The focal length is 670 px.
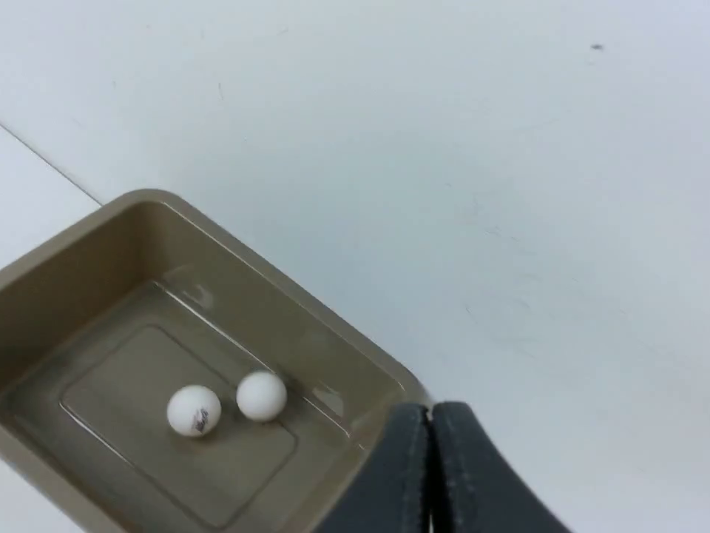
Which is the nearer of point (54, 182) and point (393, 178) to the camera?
point (393, 178)

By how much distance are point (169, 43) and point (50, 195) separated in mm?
253

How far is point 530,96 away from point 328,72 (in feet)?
0.399

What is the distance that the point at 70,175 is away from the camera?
2.148 ft

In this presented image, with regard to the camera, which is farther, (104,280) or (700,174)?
(104,280)

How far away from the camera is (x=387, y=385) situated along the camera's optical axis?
1.658ft

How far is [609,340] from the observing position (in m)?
0.367

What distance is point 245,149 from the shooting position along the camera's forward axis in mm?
472

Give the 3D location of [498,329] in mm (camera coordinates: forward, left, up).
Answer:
(423, -92, -41)

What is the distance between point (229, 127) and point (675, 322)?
30.9cm

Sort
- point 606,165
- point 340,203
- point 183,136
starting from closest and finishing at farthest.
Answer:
1. point 606,165
2. point 340,203
3. point 183,136

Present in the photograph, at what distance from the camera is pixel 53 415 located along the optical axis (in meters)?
0.526

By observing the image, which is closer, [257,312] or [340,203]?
[340,203]

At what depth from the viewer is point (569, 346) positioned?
0.392 meters

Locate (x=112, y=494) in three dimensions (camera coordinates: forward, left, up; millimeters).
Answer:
(503, 175, -166)

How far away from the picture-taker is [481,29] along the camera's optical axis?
0.962 feet

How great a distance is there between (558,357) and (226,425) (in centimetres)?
27.7

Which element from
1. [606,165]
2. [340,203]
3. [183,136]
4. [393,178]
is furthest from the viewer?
[183,136]

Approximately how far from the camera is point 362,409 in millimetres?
554

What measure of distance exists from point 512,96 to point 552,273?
0.349 ft

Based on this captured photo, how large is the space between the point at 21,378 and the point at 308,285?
0.223 meters

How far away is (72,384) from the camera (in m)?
0.542

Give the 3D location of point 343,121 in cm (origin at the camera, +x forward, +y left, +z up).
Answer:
(39.0, 0.6, 8.3)
